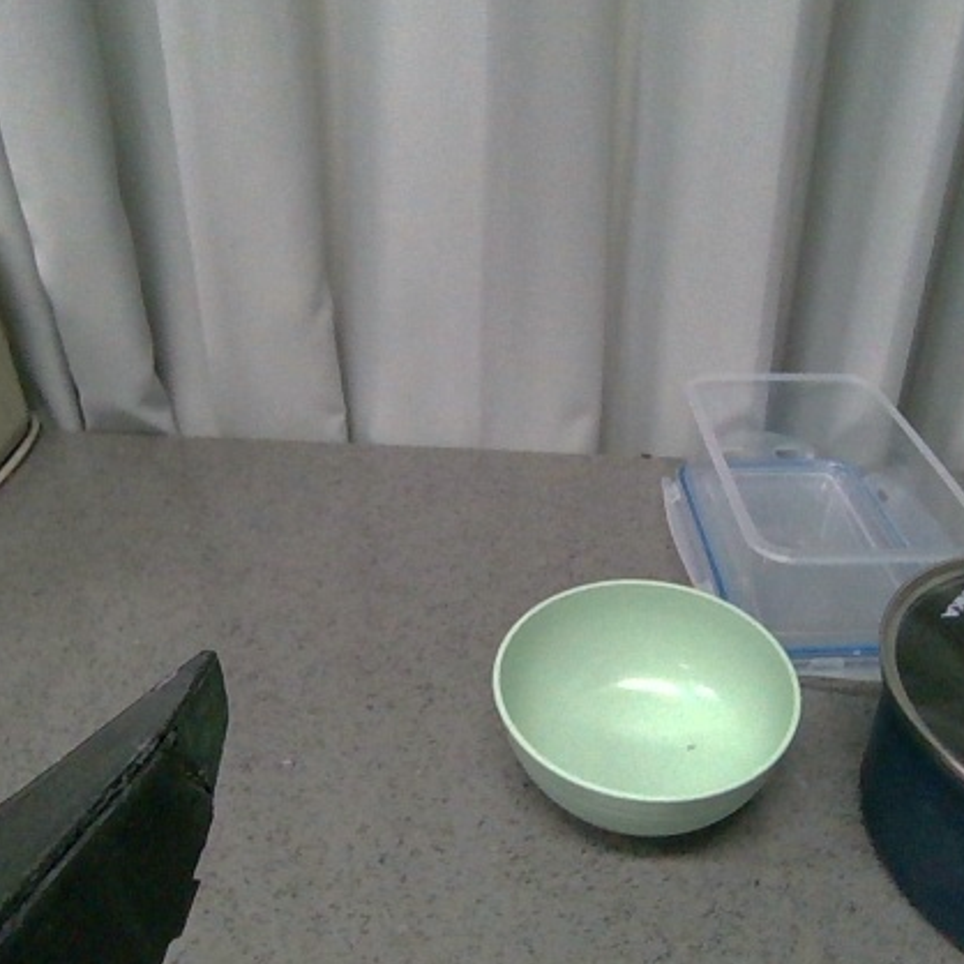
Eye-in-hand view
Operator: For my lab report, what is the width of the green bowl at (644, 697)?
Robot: About 13cm across.
